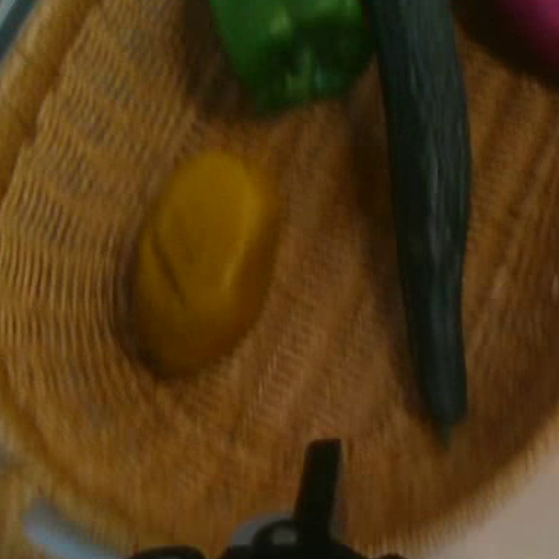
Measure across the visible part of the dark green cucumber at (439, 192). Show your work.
Real size ~ 3.2 cm
Endpoints: (394, 199), (468, 189)
Apparent size = sqrt((468 - 394)**2 + (199 - 189)**2) = 75 px
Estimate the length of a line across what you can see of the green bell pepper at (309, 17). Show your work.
Real size ~ 5.9 cm
Endpoints: (223, 39), (361, 4)
Apparent size = sqrt((361 - 223)**2 + (39 - 4)**2) = 142 px
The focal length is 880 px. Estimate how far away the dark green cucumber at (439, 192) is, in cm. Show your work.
Distance from the camera = focal length * real size / apparent size = 880 * 3.2 / 75 = 37.5 cm
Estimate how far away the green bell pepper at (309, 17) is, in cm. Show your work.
Distance from the camera = focal length * real size / apparent size = 880 * 5.9 / 142 = 36.6 cm
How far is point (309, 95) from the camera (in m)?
0.415
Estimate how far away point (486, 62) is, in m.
0.424
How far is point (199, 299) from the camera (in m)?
0.352
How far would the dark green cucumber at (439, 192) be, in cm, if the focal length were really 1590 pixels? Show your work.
Distance from the camera = focal length * real size / apparent size = 1590 * 3.2 / 75 = 67.8 cm
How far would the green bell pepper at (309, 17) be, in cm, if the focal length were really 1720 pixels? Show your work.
Distance from the camera = focal length * real size / apparent size = 1720 * 5.9 / 142 = 71.5 cm
